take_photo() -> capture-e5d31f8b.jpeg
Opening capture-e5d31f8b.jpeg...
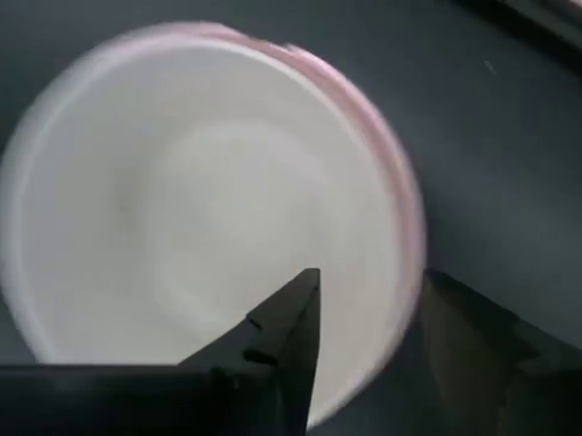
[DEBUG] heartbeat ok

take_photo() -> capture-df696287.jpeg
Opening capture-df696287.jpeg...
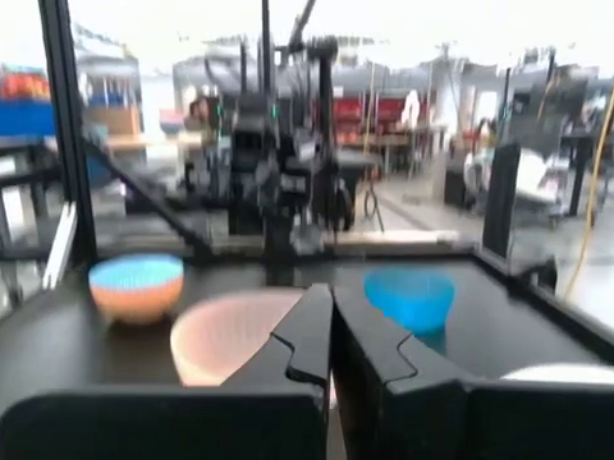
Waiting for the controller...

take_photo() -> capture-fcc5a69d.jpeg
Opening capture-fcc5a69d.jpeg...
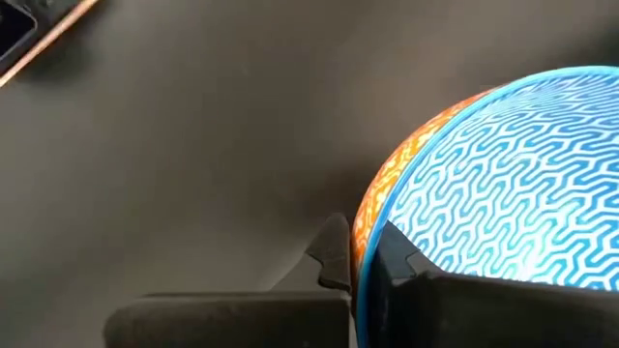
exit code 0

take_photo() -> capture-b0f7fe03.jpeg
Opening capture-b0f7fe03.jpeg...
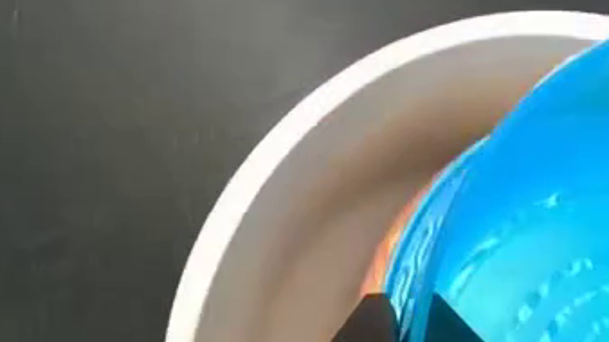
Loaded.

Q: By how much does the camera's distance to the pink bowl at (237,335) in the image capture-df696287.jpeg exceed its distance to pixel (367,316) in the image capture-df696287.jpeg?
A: Estimated 35.0 centimeters.
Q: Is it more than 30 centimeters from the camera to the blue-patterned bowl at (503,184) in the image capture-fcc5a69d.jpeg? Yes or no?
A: no
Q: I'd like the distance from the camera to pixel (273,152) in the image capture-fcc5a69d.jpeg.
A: 18.3 centimeters, roughly.
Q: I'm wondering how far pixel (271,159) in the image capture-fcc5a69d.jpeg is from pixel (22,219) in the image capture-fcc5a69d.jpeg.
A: Estimated: 13.6 centimeters.
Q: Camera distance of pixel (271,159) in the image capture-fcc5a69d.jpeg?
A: It's 18.3 centimeters away.
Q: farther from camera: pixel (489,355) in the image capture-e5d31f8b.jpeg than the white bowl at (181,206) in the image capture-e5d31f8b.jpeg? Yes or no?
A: no
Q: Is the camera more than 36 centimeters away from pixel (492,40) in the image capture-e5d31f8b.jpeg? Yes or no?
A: no
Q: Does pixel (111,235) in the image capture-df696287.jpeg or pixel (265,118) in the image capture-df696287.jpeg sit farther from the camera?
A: Pixel (111,235) in the image capture-df696287.jpeg is deeper.
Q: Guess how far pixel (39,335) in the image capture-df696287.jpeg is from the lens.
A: I'd estimate 48.3 centimeters.
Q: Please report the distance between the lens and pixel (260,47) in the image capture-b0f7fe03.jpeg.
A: 23.0 centimeters from the camera.
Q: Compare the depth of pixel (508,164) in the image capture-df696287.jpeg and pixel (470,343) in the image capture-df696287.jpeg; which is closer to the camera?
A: Should be pixel (470,343) in the image capture-df696287.jpeg.
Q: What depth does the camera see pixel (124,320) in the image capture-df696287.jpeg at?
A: Roughly 52.0 centimeters from the viewpoint.
